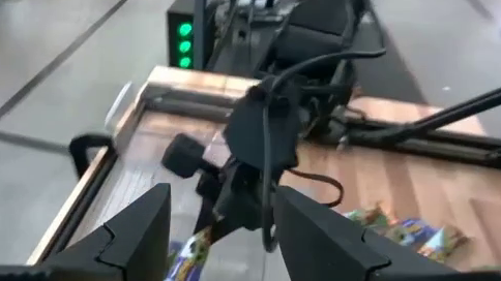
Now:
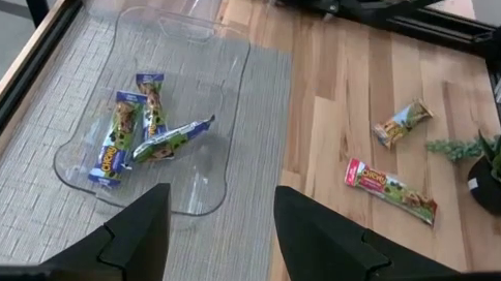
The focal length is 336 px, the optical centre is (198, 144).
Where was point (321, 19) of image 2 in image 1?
[335, 149]
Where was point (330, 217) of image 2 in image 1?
on the gripper
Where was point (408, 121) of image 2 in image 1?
[445, 247]
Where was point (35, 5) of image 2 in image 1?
[79, 161]
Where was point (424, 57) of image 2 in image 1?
[443, 175]
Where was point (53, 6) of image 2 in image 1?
[94, 160]
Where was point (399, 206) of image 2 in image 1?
out of view
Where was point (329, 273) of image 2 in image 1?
on the gripper
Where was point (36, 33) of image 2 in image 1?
[79, 186]
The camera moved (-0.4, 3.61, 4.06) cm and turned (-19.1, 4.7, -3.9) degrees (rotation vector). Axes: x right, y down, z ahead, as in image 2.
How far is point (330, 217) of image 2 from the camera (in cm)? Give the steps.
In image 1: it moves with the camera, so can't triangulate
Estimated depth: about 8.2 cm
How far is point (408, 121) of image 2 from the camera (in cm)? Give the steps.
In image 1: (445, 247)
Lens distortion: small
With the camera's turn undone = (445, 247) rotated by (19.1, -4.7, 3.9) degrees = (391, 144)
Shift in y = 144 - 121 = 23 px
Pixels from centre = 144 - 144 = 0 px
Depth = (focal length * move down - pixels from centre * move ahead) / shift = (336 * 3.61 - 0 * 4.06) / 23 = (1212.96 - 0) / 23 = 1212.96 / 23 = 52.7 cm
